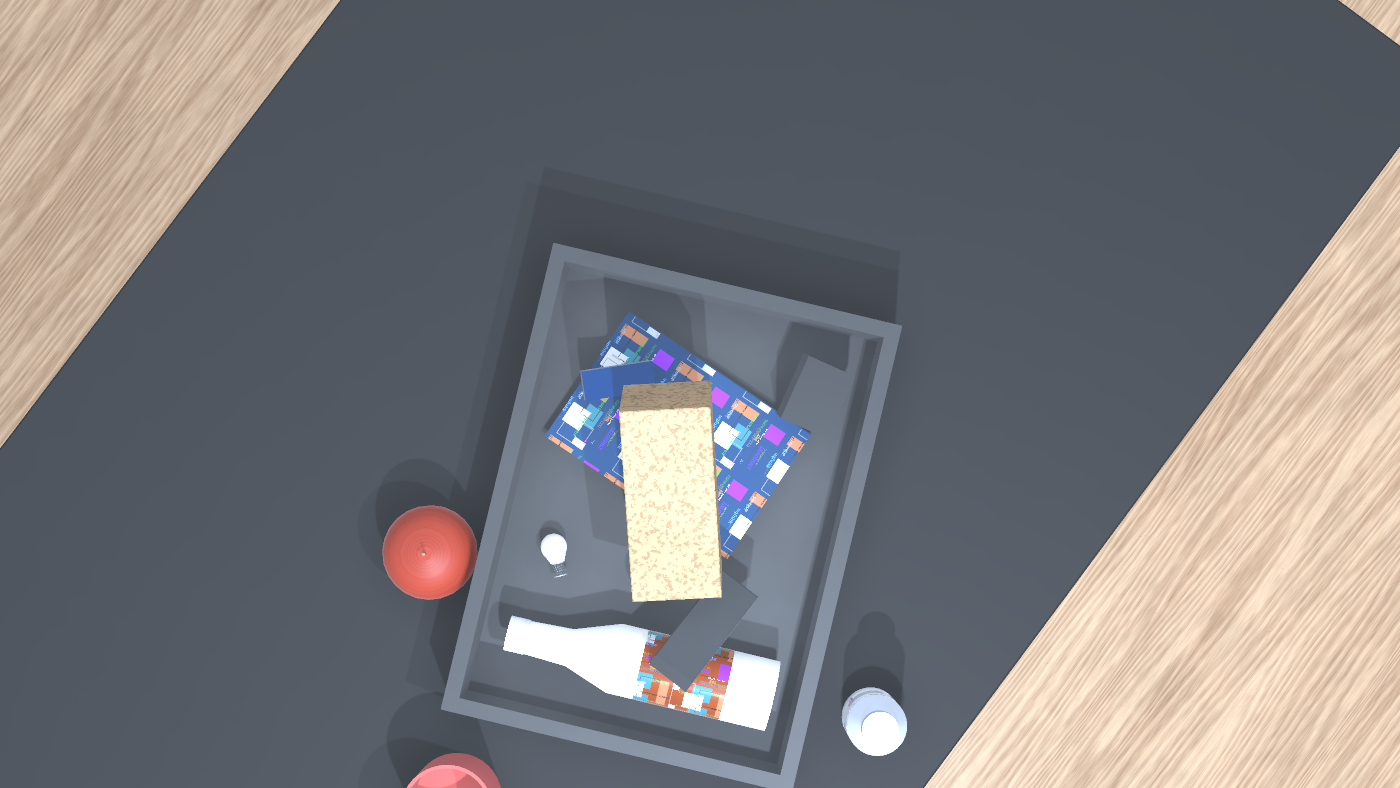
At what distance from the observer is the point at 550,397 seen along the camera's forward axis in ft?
6.61

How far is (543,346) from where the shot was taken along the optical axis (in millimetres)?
1945

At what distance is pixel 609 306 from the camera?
2018 mm

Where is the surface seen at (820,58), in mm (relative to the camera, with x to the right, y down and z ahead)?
(105, -292, 2028)

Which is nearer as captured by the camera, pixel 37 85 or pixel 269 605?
pixel 269 605

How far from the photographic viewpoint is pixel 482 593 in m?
1.94

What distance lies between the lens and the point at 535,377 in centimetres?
194.4

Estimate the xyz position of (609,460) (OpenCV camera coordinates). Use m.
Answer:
(-0.078, 0.057, 2.004)

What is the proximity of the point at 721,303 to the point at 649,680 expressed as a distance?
328 mm

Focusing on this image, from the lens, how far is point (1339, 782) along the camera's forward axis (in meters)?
2.71

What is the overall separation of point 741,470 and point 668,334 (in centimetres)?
13.4

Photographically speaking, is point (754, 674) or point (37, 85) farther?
point (37, 85)

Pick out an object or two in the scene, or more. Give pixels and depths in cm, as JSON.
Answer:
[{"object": "bottle", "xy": [633, 676], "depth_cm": 194.9}]

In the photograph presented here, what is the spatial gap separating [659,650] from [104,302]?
1.09m

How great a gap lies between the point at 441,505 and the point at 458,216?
25.1cm

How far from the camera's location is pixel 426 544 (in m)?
1.94

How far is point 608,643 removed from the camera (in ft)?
6.41
